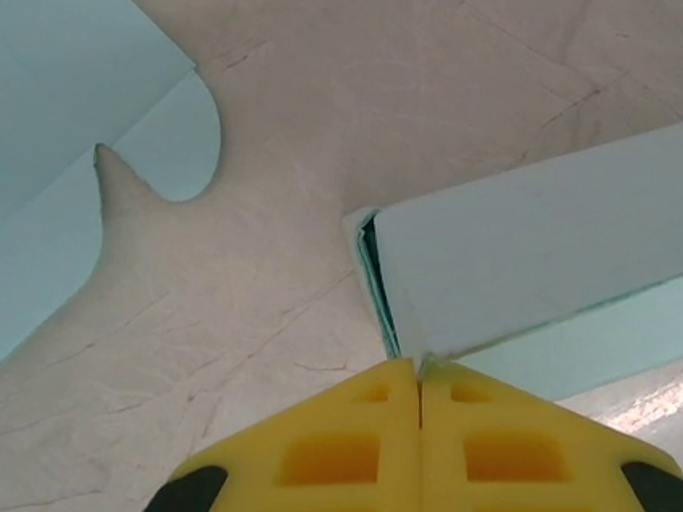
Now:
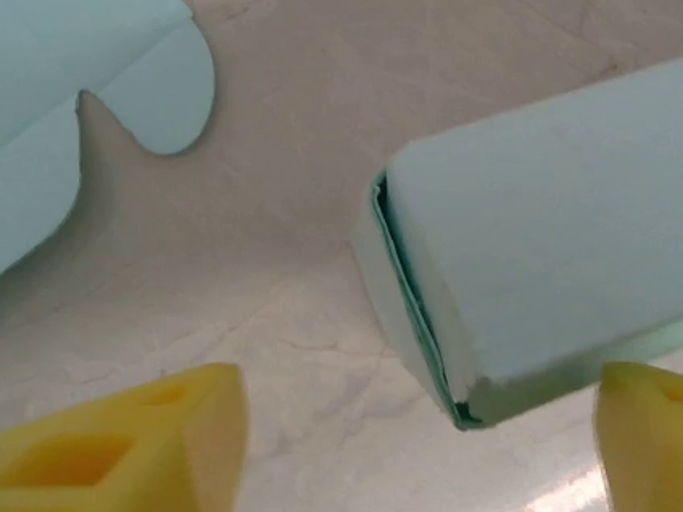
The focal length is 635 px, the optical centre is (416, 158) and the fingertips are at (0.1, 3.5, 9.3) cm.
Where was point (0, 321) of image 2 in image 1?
[40, 358]
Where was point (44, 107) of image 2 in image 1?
[64, 161]
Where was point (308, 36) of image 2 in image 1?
[305, 79]
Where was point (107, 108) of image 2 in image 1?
[122, 160]
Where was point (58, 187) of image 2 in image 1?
[85, 240]
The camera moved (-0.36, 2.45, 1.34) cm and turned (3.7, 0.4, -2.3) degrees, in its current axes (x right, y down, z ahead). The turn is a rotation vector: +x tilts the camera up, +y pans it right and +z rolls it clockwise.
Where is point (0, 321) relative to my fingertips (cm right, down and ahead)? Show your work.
In image 1: (40, 358)
Lens distortion: small
With the camera's turn undone = (40, 358) rotated by (-3.7, -0.4, 2.3) degrees = (17, 389)
Parallax in y = 389 − 321 = 68 px
Pixels from centre = 389 − 158 = 231 px
Depth = (focal length × move down − pixels from centre × move ahead) ÷ parallax = (635 × 2.45 − 231 × 1.34) ÷ 68 = (1555.75 − 309.54) ÷ 68 = 1246.21 ÷ 68 = 18.3 cm
Right of the camera ≈ -12.1 cm
Down from the camera ≈ 4.8 cm
From the fingertips = (right, down, depth) − fingertips = (-12.1, 4.8, 18.3) − (0.1, 3.5, 9.3) = (-12.2, 1.3, 9.0) cm
If I closed now, would that point be between the fingertips? no
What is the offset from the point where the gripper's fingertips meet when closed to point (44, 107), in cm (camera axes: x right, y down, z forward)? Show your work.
In image 1: (64, 161)
Lens distortion: small
With the camera's turn undone = (64, 161) rotated by (-3.7, -0.4, 2.3) degrees = (57, 188)
Parallax in y = 188 − 107 = 81 px
Pixels from centre = 188 − 158 = 30 px
Depth = (focal length × move down − pixels from centre × move ahead) ÷ parallax = (635 × 2.45 − 30 × 1.34) ÷ 81 = (1555.75 − 40.2) ÷ 81 = 1515.55 ÷ 81 = 18.7 cm
Right of the camera = (x − centre x) × depth ÷ focal length = (44 − 416) × 18.7 ÷ 635 = -11.0 cm
Down from the camera = (y − centre y) × depth ÷ focal length = (107 − 158) × 18.7 ÷ 635 = -1.5 cm
From the fingertips = (right, down, depth) − fingertips = (-11.0, -1.5, 18.7) − (0.1, 3.5, 9.3) = (-11.1, -5.0, 9.4) cm
If I closed now, would that point be between the fingertips? no
